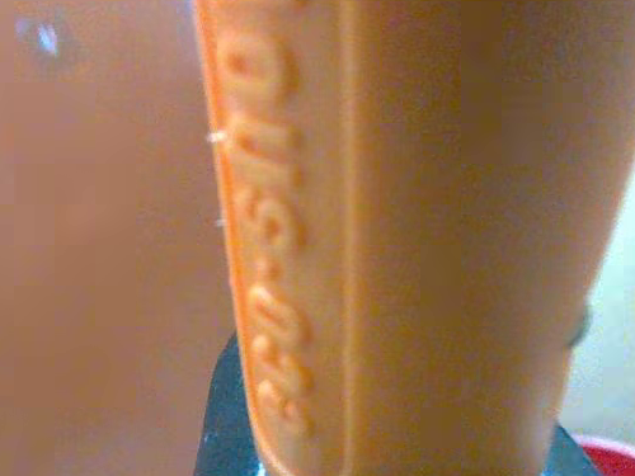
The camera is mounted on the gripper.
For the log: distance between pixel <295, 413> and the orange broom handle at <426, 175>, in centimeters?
approx 3.8 centimeters
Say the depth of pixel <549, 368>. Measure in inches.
Roughly 2.5 inches.
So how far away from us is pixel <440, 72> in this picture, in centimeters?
Roughly 4.7 centimeters from the viewpoint.
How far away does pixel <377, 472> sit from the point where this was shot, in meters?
Looks like 0.068 meters.
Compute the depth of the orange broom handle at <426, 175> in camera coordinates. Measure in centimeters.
It's about 4.9 centimeters away.
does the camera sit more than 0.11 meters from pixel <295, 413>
no
